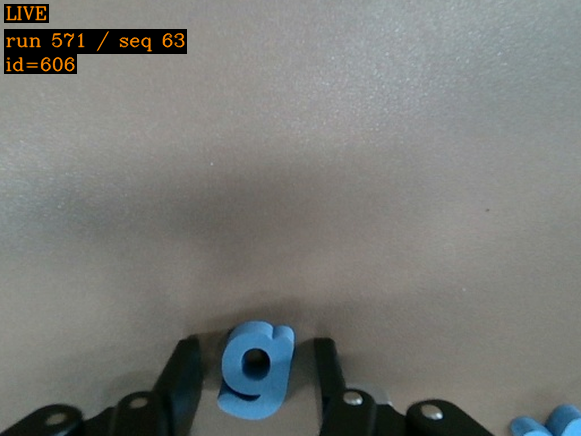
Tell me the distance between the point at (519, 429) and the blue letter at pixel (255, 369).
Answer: 0.095 m
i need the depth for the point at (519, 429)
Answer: 0.157 m
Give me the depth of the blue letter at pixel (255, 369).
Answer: 0.155 m
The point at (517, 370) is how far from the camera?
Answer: 0.157 m
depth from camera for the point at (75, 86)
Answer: 0.141 m
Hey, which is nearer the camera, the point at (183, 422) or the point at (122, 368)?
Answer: the point at (183, 422)
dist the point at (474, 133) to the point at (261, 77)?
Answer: 0.071 m
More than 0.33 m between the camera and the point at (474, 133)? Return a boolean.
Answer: false
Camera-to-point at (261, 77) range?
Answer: 0.139 m
